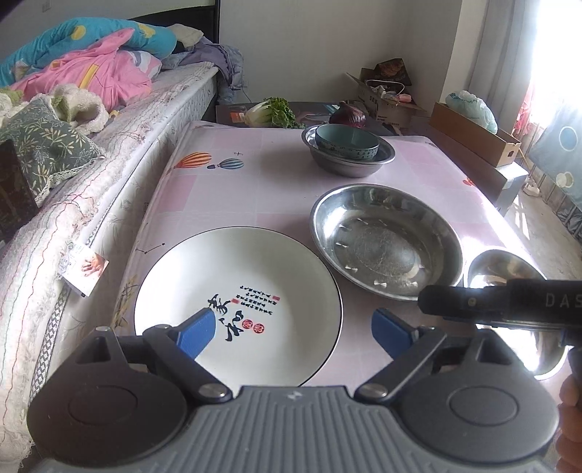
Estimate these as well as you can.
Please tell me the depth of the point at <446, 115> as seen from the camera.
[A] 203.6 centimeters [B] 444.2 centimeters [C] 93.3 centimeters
[C]
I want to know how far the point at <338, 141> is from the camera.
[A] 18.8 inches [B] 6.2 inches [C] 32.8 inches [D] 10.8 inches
[A]
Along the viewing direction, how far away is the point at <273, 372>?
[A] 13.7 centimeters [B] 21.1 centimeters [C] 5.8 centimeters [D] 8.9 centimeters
[B]
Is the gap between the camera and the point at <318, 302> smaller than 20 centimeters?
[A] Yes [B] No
[B]
